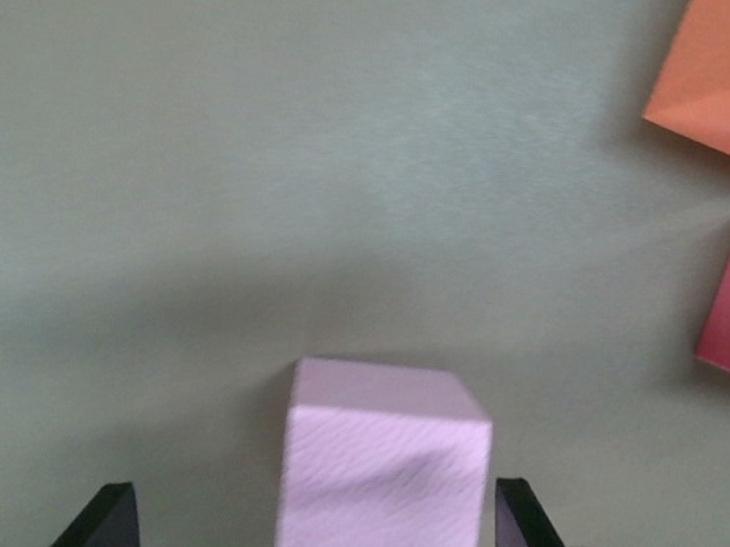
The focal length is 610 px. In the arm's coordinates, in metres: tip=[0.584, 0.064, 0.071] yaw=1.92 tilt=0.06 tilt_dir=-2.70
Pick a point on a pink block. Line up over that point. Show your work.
Pink block: at (387, 461)
Going straight down, the gripper lands at: (320, 465)
Offset right in the image ~ 0.019 m
Offset up in the image ~ 0.000 m
Image right, in the arm's axes = (cos(yaw), sin(yaw)) = (cos(1.92), sin(1.92)) = (-0.342, 0.940)
Image up, in the arm's axes = (-sin(yaw), cos(yaw)) = (-0.940, -0.342)
Move = offset right * image right + offset up * image up = 0.019 * (-0.342, 0.940) + 0.000 * (-0.940, -0.342) = (-0.006, 0.018) m
New position = tip + move = (0.584, 0.064) + (-0.006, 0.018) = (0.578, 0.082) m
Length of the move = sqrt((-0.006)**2 + 0.018**2) = 0.019 m
Lined up to begin with (within 0.02 m)? 0.019 < 0.02, so yes
